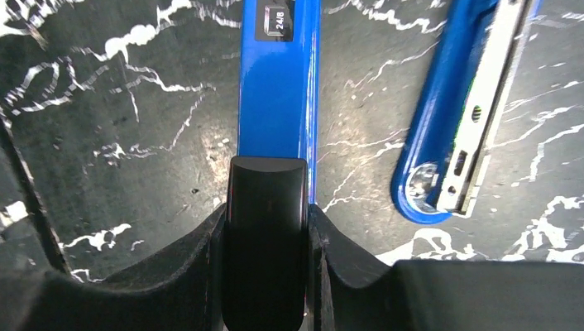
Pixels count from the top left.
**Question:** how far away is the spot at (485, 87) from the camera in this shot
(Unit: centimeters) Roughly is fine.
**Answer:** about 16 centimeters

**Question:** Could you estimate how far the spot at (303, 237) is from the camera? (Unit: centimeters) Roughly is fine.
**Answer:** about 12 centimeters

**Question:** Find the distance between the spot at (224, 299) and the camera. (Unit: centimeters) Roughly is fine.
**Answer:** about 12 centimeters

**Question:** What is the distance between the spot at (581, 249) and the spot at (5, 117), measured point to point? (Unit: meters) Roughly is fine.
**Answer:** about 0.33 meters

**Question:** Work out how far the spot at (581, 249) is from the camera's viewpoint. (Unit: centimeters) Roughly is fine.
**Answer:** about 20 centimeters

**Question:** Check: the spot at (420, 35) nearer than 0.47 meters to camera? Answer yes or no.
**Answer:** yes

